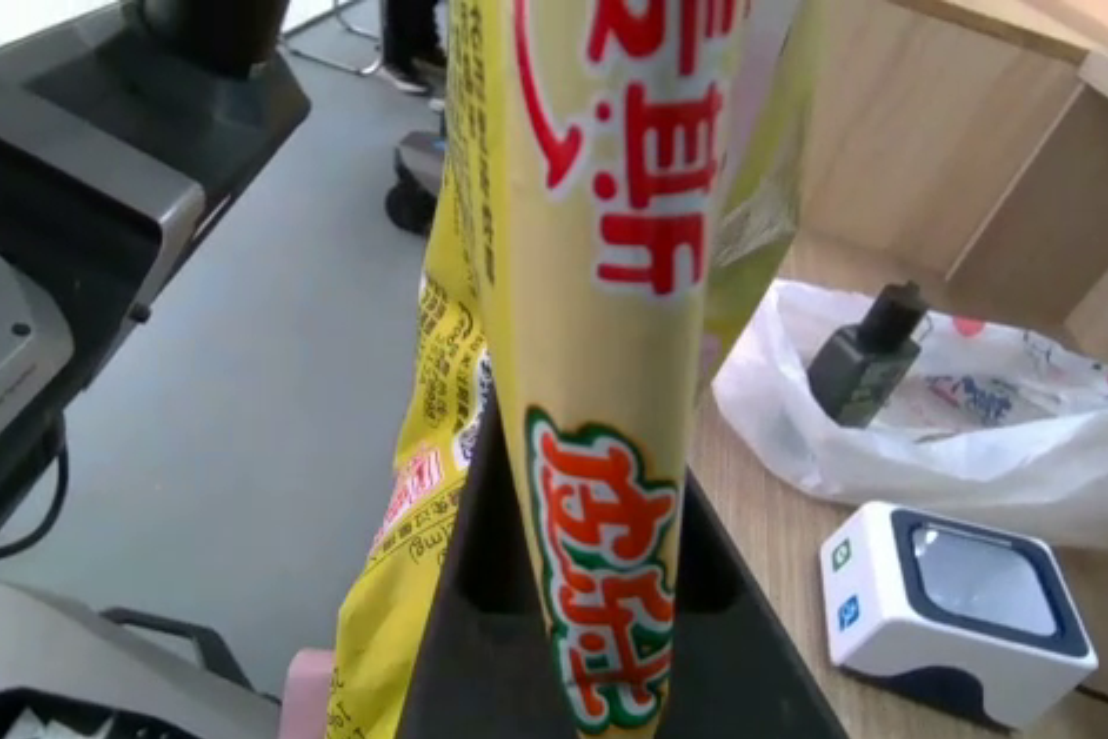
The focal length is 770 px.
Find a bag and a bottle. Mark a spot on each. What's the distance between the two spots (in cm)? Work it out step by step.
Bag: at (1022, 438), depth ≈ 52.2 cm
Bottle: at (859, 365), depth ≈ 50.9 cm
Difference across the image ≈ 12.8 cm
Depth difference = 52.2 − 50.9 = 1.3 cm
Total distance = √(difference across the image² + depth difference²) = √(12.8² + 1.3²) = 12.9 cm
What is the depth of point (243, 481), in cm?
137.7
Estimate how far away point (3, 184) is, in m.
0.363
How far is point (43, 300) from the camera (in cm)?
34.1
